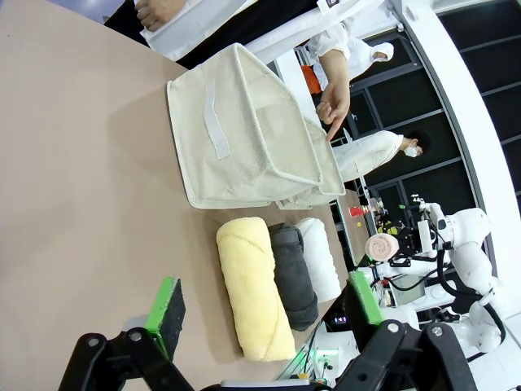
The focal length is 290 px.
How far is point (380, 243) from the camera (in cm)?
75.8
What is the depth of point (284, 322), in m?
0.404
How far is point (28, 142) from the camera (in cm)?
21.6
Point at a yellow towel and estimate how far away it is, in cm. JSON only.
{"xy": [264, 336], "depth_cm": 38.3}
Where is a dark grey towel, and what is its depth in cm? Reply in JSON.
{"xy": [297, 295], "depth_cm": 52.0}
